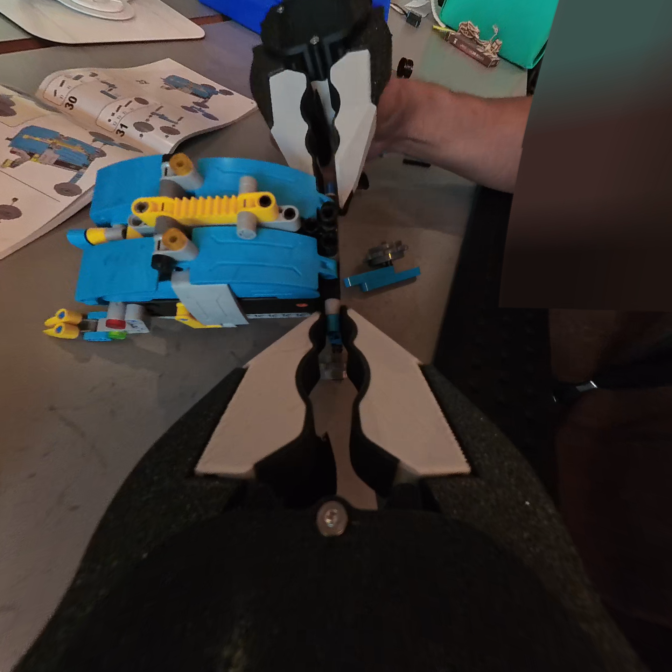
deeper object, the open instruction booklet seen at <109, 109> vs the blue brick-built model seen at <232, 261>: open instruction booklet
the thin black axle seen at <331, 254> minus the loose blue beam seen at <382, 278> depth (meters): -0.126
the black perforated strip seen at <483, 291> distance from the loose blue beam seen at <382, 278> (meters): 0.104
